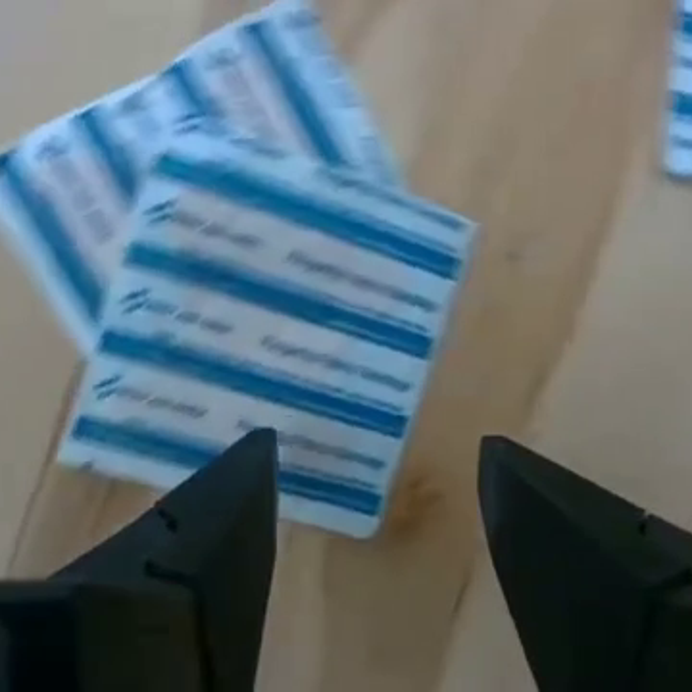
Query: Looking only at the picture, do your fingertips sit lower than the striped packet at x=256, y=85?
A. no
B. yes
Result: B
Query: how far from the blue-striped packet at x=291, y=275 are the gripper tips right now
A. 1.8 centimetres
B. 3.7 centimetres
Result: B
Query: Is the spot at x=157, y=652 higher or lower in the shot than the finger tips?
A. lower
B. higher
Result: A
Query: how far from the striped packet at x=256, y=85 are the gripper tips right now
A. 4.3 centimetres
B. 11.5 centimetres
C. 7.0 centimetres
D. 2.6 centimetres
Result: C
